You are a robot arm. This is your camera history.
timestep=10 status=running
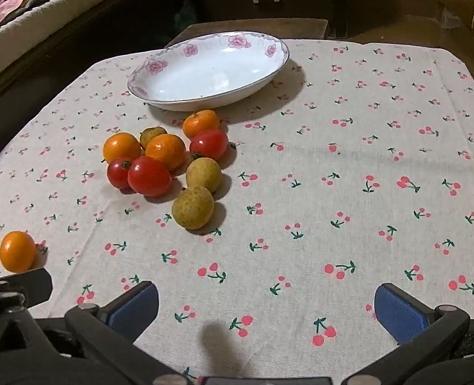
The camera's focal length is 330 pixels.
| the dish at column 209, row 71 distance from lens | 39 centimeters |
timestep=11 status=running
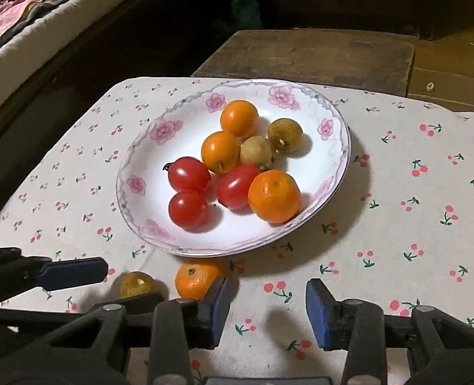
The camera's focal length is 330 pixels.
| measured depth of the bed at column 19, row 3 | 41 centimeters |
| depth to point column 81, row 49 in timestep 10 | 58 centimeters |
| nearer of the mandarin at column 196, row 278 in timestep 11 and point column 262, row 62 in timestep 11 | the mandarin at column 196, row 278 in timestep 11 |
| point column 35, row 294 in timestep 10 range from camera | 11 centimeters |
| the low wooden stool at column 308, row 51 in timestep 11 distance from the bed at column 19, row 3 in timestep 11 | 49 centimeters |
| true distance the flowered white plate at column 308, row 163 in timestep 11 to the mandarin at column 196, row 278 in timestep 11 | 12 centimeters |
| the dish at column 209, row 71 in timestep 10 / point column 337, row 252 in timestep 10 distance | 28 centimeters |
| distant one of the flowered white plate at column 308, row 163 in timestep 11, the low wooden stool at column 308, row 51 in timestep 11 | the low wooden stool |
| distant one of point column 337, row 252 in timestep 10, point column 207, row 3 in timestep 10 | point column 207, row 3 in timestep 10 |
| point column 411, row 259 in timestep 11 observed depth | 19 centimeters |
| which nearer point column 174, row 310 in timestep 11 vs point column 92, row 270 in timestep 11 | point column 174, row 310 in timestep 11 |
